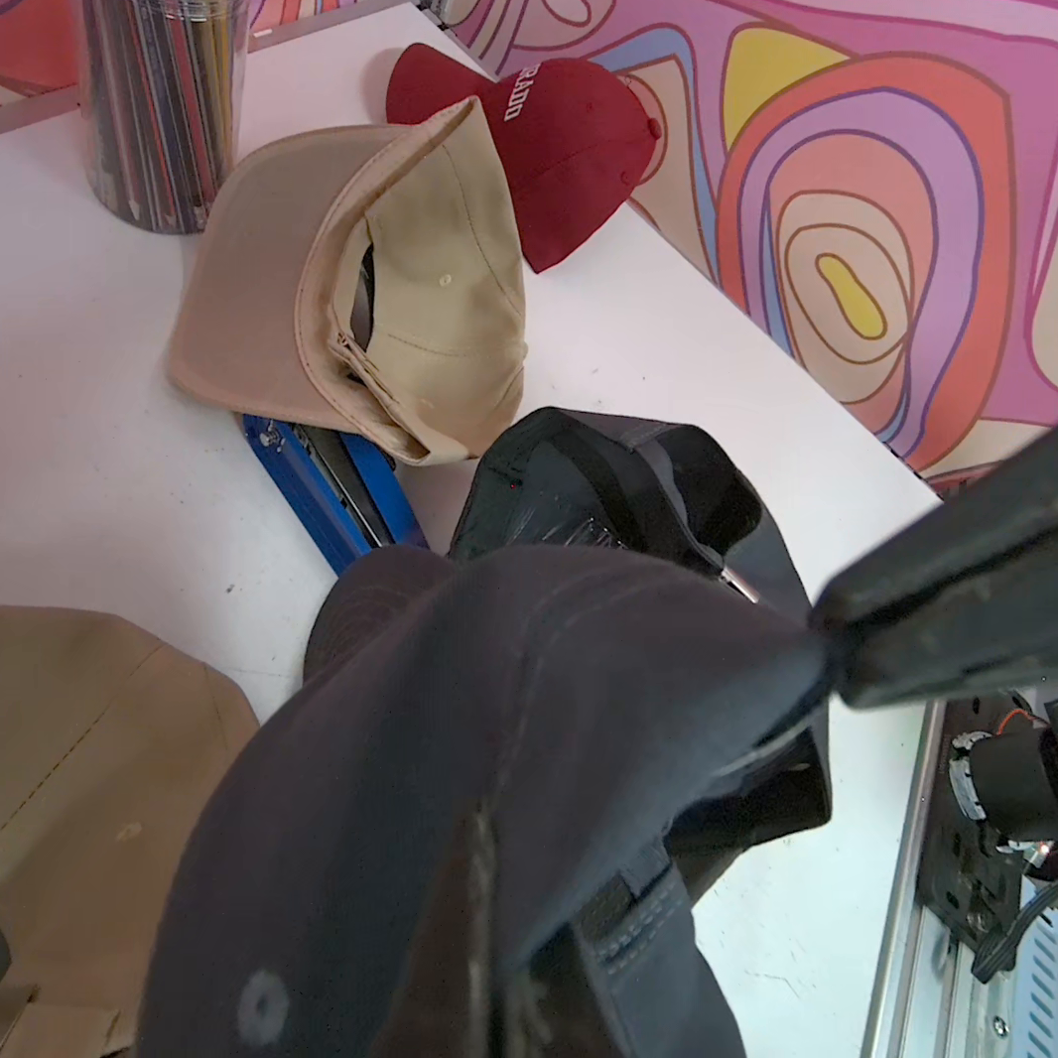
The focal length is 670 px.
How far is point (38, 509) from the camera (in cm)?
32.5
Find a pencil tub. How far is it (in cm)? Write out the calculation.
Position in the image: (161, 29)
Edge pixels: (79, 65), (242, 65)
Apparent size = 242 - 79 = 163 px
True size: about 8.2 cm
Depth = focal length * true size / apparent size = 670 * 8.2 / 163 = 33.7 cm
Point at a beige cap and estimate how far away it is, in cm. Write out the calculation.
Position in the image: (393, 190)
Edge pixels: (212, 212), (523, 305)
Apparent size = sqrt((523 - 212)^2 + (305 - 212)^2) = 325 px
True size: about 20.1 cm
Depth = focal length * true size / apparent size = 670 * 20.1 / 325 = 41.4 cm
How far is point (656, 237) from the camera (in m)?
0.63
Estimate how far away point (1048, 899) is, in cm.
38.7
